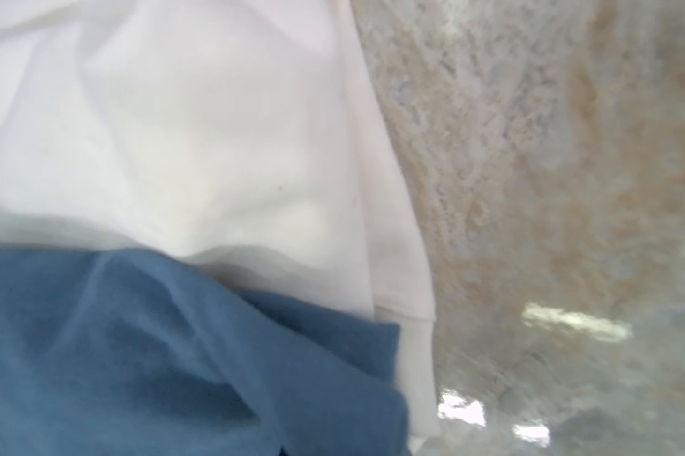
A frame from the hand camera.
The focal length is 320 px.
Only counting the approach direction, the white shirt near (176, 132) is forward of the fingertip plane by 3 centimetres.
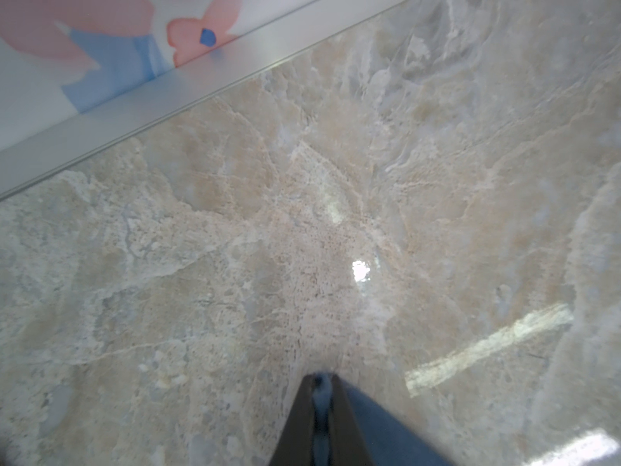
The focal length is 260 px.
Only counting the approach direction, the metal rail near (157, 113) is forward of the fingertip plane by 7 centimetres.
